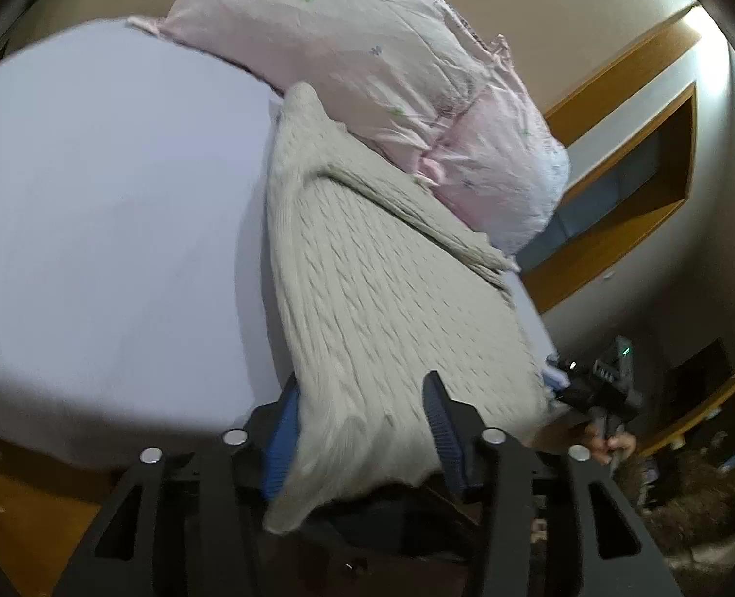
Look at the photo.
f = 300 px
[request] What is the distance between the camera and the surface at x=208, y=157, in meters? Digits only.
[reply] 0.168
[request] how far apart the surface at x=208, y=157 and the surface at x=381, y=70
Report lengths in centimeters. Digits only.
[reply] 32.6
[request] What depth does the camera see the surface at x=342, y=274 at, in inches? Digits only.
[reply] 6.9
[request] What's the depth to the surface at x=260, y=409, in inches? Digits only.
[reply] 3.5
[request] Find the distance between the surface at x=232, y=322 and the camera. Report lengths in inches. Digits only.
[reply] 4.9
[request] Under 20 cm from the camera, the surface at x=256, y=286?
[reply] yes
